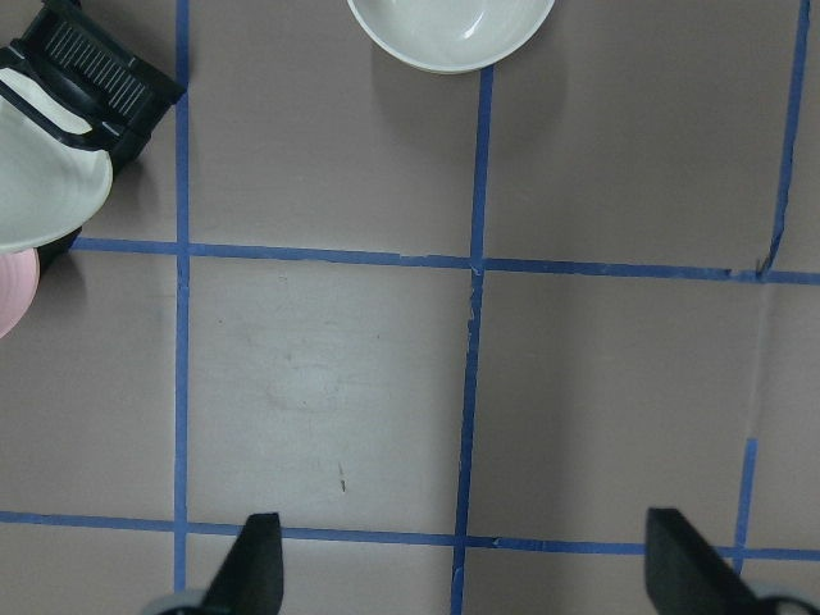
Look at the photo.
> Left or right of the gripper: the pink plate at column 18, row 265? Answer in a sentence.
The pink plate at column 18, row 265 is positioned to the gripper's left.
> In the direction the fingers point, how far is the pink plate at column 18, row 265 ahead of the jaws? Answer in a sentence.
Only counting the approach direction, the pink plate at column 18, row 265 is forward of the fingertip plane by 12.0 inches.
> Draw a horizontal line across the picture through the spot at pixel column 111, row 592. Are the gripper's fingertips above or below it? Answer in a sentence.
In the picture, the gripper's fingertips are above the spot at pixel column 111, row 592.
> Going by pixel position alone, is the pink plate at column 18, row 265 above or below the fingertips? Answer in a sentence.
The pink plate at column 18, row 265 appears above the fingertips in the photo.
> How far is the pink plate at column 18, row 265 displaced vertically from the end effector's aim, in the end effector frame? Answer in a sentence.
In the wrist camera image, the vertical offset of the pink plate at column 18, row 265 from the gripper's pointing line is 2.3 inches up.
